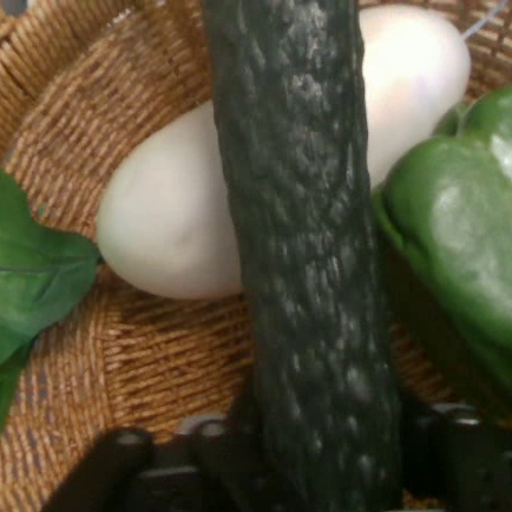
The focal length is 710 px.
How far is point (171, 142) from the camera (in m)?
0.215
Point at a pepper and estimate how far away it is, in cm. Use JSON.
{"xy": [467, 207], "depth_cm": 18.8}
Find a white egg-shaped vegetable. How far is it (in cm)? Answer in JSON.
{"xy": [165, 232], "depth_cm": 21.3}
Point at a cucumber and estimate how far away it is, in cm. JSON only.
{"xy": [286, 56], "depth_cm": 13.7}
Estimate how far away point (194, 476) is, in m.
0.131
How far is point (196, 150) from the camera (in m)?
0.210
